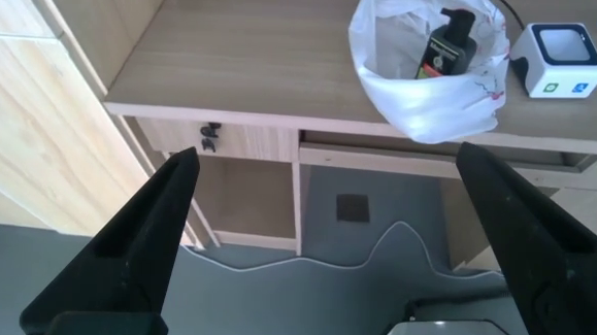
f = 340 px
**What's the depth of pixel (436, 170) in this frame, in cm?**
roughly 63.4 cm

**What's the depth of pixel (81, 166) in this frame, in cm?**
roughly 73.9 cm

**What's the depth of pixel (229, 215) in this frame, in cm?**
roughly 108.0 cm

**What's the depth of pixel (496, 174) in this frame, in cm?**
roughly 11.0 cm

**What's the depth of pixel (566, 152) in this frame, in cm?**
roughly 58.8 cm

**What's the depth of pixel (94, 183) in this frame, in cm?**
roughly 80.3 cm

